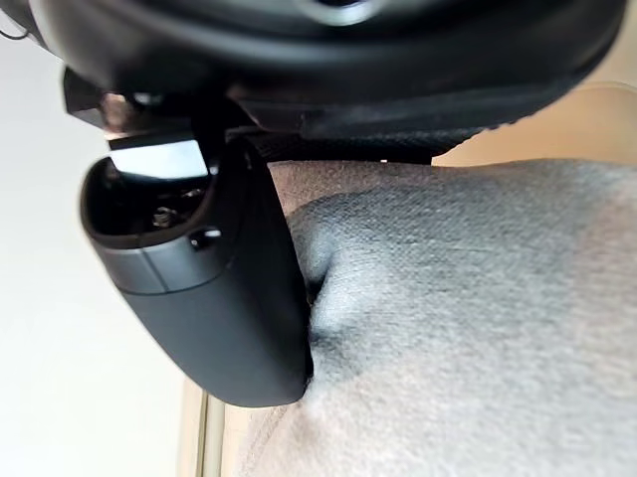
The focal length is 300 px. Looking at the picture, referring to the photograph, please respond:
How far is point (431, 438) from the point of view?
0.069 meters

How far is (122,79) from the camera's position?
0.048 m

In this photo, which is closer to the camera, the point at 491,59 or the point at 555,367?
the point at 491,59

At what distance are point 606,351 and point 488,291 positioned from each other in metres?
0.026

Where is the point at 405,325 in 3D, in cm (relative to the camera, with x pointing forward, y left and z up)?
(7.6, -2.0, -2.1)

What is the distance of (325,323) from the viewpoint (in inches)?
3.09

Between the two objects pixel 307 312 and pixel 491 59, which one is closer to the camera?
pixel 491 59

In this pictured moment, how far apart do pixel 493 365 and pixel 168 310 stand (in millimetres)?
73

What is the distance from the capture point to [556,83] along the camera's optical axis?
4.8 centimetres

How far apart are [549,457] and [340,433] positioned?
0.046m

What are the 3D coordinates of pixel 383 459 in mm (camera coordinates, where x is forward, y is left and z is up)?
(72, -14, -52)

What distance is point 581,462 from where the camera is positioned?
0.200 feet

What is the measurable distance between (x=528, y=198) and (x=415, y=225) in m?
0.031

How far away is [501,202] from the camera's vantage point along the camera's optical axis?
8.1 cm

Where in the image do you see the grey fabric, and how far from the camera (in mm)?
(468, 318), 75 mm

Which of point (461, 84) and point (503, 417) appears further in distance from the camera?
point (503, 417)

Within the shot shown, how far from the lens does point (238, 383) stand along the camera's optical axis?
7.6 cm

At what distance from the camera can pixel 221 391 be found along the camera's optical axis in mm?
78
